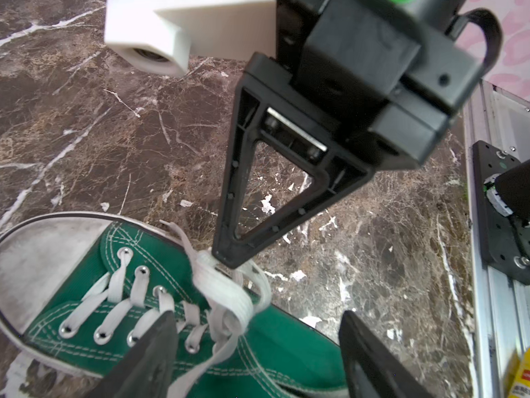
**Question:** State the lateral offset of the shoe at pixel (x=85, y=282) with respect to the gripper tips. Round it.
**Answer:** 10 cm left

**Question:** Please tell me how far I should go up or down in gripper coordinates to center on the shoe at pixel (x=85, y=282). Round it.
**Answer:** 2 cm down

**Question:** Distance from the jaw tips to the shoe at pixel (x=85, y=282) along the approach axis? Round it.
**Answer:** 4 cm

